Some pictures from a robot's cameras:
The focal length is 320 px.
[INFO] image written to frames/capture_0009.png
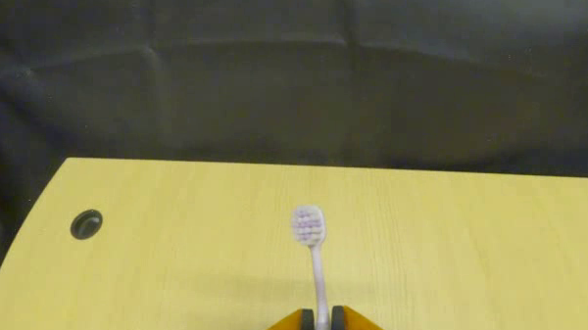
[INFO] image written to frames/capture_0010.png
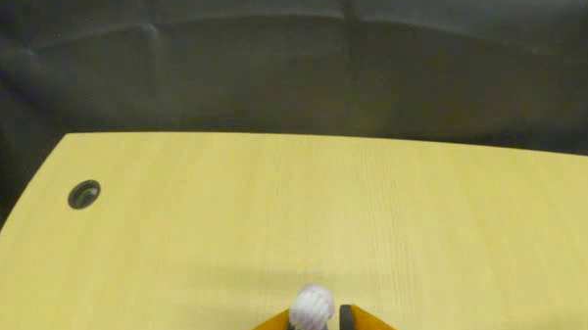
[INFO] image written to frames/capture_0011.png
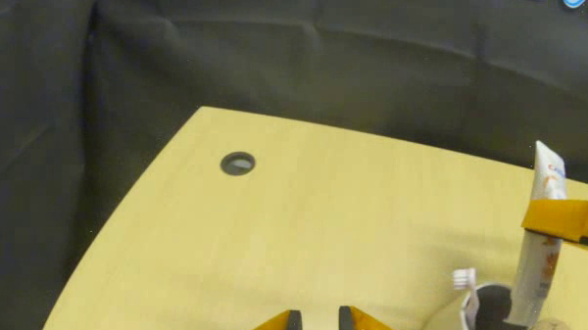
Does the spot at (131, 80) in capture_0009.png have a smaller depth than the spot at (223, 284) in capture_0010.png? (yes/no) No.
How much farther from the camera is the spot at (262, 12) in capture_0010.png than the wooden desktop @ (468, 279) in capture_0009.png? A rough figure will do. 96 millimeters.
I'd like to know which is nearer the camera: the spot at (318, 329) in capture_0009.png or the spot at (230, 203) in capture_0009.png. The spot at (318, 329) in capture_0009.png.
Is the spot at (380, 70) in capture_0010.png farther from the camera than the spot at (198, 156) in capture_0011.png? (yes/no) No.
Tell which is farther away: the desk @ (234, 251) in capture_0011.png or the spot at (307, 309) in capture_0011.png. The desk @ (234, 251) in capture_0011.png.
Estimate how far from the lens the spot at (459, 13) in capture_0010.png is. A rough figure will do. Roughly 364 millimeters.
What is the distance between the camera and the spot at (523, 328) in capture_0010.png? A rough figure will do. Roughly 232 millimeters.
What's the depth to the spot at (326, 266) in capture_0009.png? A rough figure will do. Roughly 347 millimeters.
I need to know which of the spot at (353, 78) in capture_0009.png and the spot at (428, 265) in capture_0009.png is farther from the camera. The spot at (353, 78) in capture_0009.png.
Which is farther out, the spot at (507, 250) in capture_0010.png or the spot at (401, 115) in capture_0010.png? The spot at (401, 115) in capture_0010.png.
